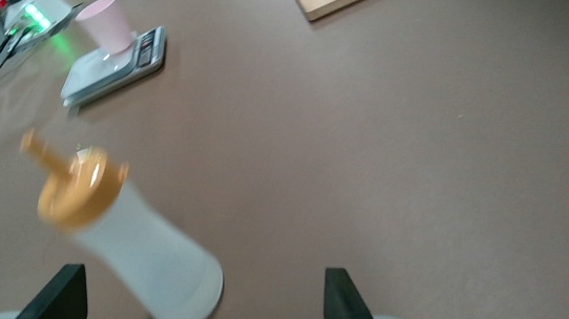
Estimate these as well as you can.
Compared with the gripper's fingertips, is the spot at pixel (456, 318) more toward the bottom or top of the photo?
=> bottom
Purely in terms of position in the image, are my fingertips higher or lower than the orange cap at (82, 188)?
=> lower
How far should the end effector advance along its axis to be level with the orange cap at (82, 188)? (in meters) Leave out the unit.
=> 0.089
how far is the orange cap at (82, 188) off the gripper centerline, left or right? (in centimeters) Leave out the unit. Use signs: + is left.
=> 8.3
